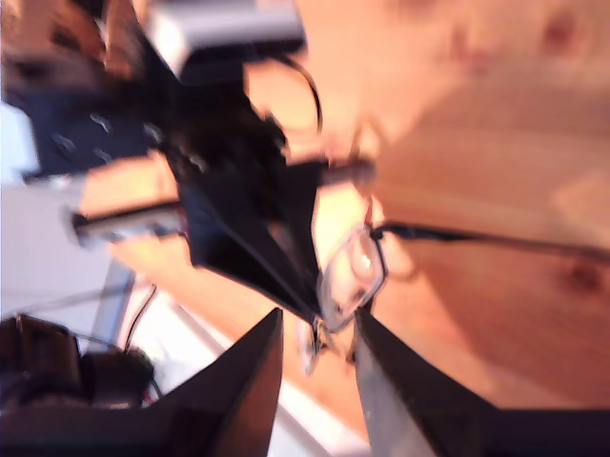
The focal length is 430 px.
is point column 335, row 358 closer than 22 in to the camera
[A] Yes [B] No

[A]

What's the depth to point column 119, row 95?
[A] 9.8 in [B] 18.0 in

[A]

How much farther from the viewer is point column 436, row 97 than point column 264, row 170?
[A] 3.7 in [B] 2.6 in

[A]

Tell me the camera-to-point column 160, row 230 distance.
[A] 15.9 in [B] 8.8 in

[B]

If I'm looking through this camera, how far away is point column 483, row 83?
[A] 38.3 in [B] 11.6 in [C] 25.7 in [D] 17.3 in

[B]

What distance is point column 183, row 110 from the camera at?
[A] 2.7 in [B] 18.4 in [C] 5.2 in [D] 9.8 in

[D]

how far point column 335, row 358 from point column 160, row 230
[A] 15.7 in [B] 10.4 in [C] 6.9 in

[C]

